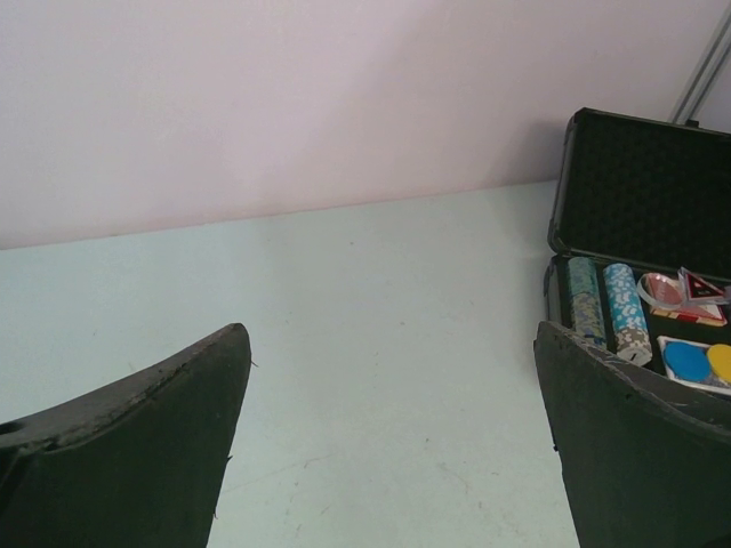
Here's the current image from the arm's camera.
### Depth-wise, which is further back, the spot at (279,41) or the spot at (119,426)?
The spot at (279,41)

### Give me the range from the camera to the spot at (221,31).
56.3cm

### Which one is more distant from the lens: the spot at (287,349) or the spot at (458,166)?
The spot at (458,166)

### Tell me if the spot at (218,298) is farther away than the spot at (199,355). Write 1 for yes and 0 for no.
1

